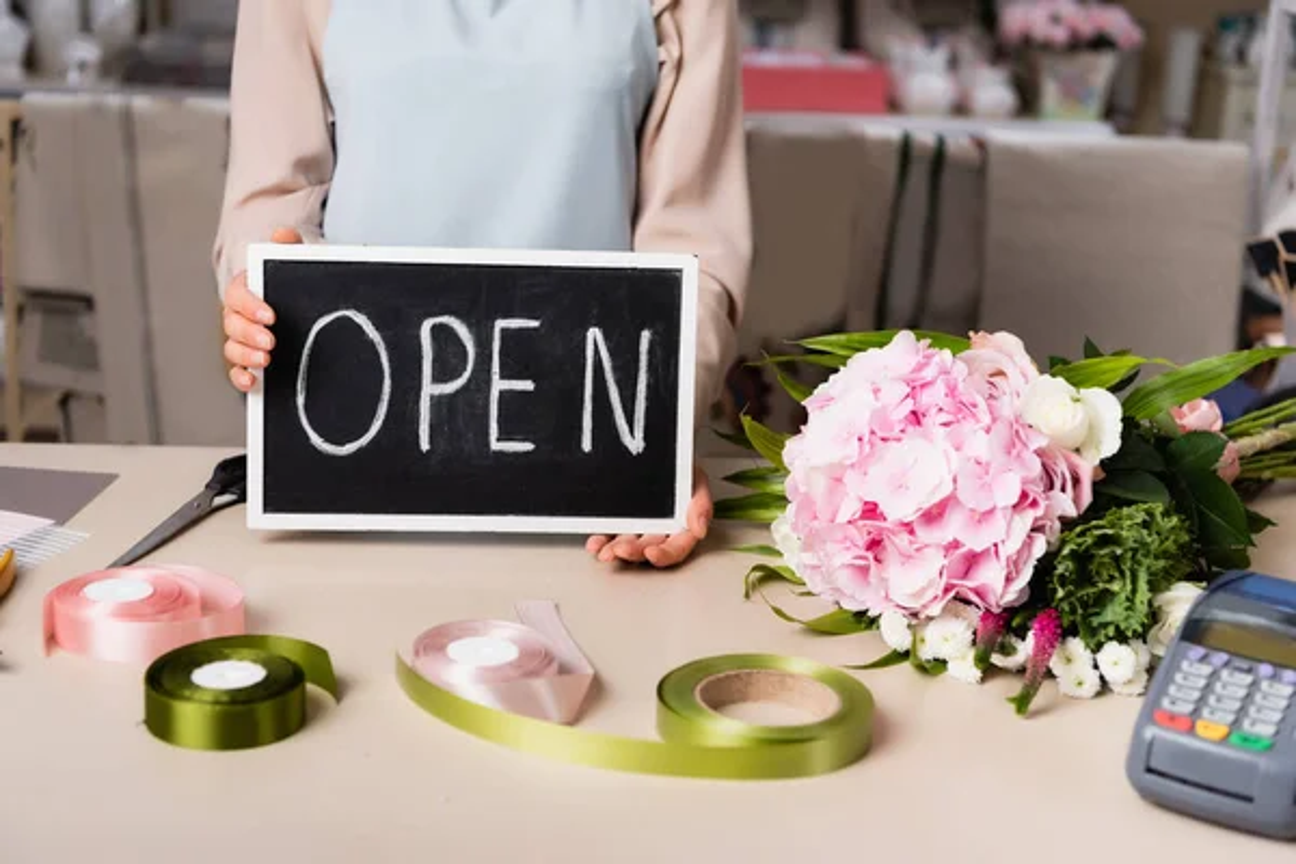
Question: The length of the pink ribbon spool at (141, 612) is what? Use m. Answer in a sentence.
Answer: In the real world, the longest dimension of the pink ribbon spool at (141, 612) is about 0.12m.

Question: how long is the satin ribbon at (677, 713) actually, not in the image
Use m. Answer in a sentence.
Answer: End to end, the satin ribbon at (677, 713) spans about 0.26m.

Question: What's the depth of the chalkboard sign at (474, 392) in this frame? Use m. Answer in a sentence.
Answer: The chalkboard sign at (474, 392) appears at a camera distance of 1.64m.

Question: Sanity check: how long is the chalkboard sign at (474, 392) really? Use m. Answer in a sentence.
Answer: The overall length of the chalkboard sign at (474, 392) works out to 0.29m.

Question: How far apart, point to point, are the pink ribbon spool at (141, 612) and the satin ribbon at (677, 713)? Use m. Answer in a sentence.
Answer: Going straight from the pink ribbon spool at (141, 612) to the satin ribbon at (677, 713) covers 0.34m.

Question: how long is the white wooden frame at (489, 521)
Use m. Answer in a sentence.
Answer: Along its longest axis, the white wooden frame at (489, 521) measures 0.29m.

